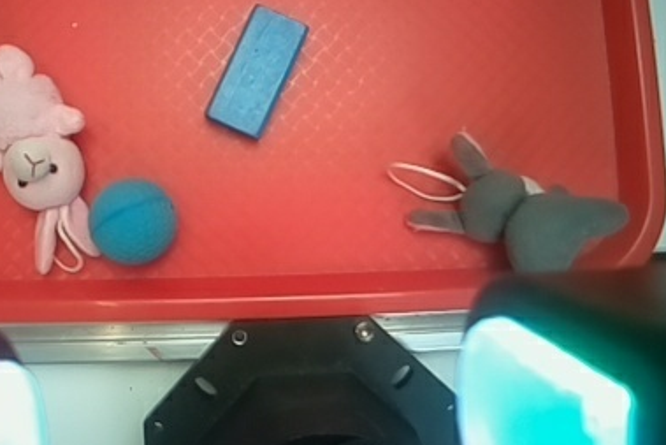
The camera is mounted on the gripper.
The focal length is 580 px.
[INFO] the ball est. width: 0.037 metres.
[INFO] the bunny camera range: 0.258 metres.
[INFO] sensor-to-ball distance: 0.250 metres.
